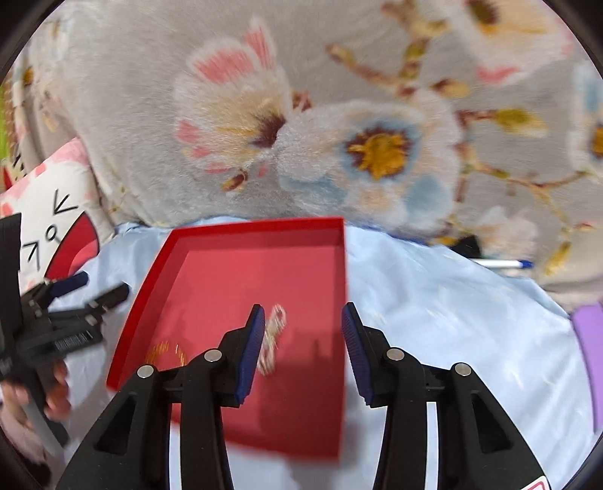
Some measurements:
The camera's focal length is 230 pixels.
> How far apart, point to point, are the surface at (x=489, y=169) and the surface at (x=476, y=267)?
approx. 5.0 in
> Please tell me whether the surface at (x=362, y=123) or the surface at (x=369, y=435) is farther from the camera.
the surface at (x=362, y=123)
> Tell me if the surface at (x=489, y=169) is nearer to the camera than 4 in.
no
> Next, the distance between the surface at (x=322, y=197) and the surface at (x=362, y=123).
approx. 4.6 in
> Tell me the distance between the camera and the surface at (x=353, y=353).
approx. 3.5 in
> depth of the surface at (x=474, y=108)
approx. 5.5 in
